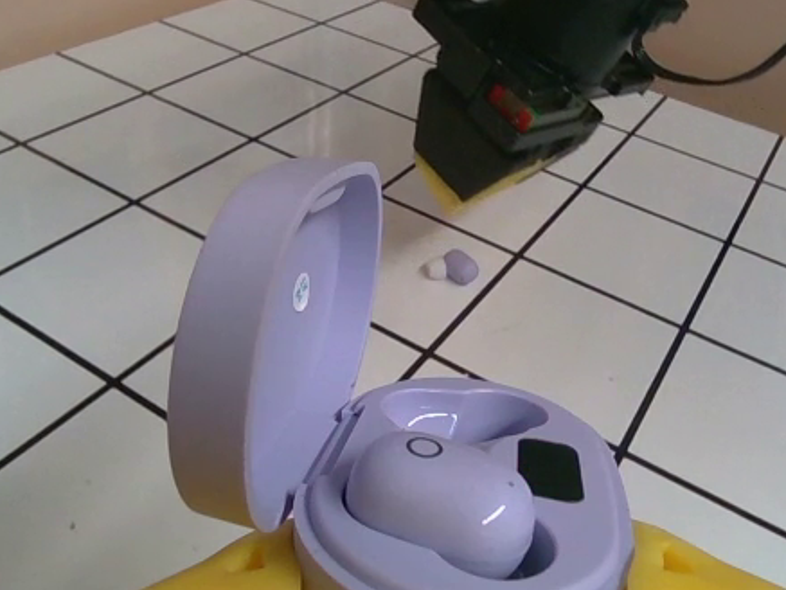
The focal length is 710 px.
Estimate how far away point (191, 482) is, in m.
0.081
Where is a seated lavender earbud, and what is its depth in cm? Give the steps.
Pixel: (430, 490)
Edge pixels: (360, 459), (530, 537)
Span in pixels = sqrt((530 - 360)^2 + (537 - 459)^2) = 187 px
True span ≈ 2.0 cm
Distance = focal length * true span / span in pixels = 710 * 2.0 / 187 = 7.6 cm
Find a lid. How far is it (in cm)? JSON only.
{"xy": [250, 268], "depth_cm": 7.6}
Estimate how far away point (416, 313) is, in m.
0.364
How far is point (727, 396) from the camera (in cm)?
34.5
